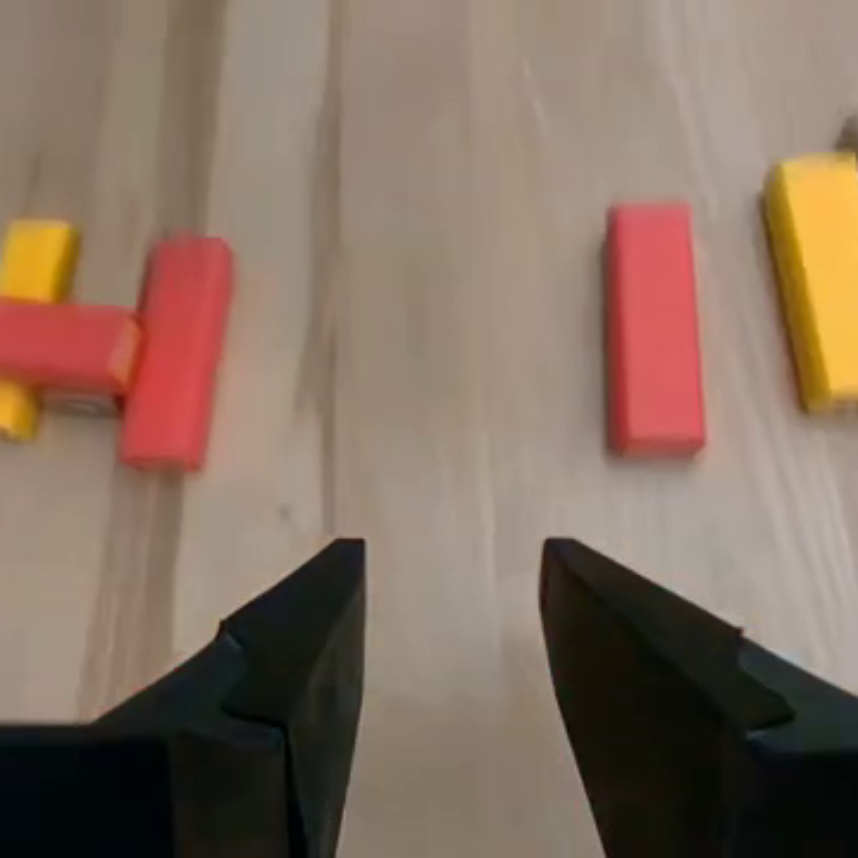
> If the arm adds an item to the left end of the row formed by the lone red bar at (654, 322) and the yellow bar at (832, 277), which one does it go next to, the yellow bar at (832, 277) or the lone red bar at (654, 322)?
The lone red bar.
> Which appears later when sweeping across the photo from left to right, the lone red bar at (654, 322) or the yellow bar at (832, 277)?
The yellow bar.
